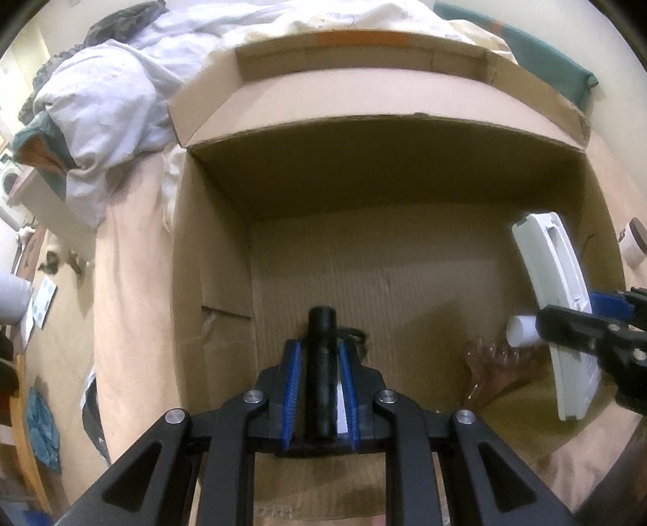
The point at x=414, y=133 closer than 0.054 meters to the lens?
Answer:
Nope
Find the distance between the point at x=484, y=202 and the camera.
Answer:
Around 0.202 meters
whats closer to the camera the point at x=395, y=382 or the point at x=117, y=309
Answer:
The point at x=395, y=382
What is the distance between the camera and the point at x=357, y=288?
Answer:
Around 0.192 meters
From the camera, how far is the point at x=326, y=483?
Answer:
Around 0.136 meters
